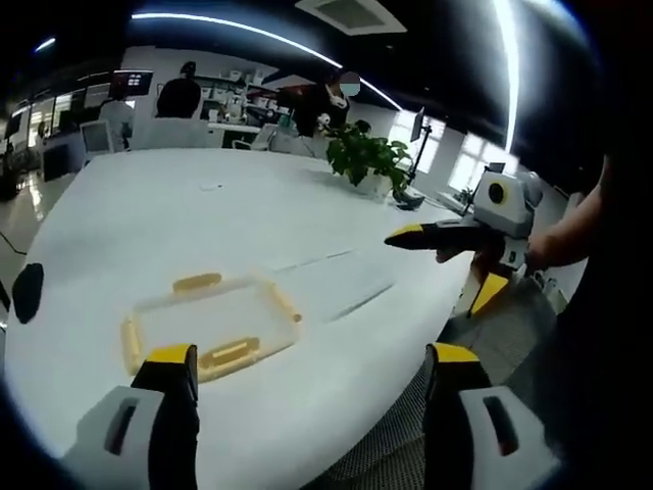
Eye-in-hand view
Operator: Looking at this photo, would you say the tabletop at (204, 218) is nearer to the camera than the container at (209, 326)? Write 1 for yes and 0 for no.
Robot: 0
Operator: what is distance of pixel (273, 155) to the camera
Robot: approximately 112.8 cm
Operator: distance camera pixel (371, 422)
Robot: approximately 15.4 cm
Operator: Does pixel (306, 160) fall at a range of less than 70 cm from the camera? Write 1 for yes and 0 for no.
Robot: 0
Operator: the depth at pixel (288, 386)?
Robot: approximately 17.2 cm
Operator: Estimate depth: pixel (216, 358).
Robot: approximately 15.1 cm
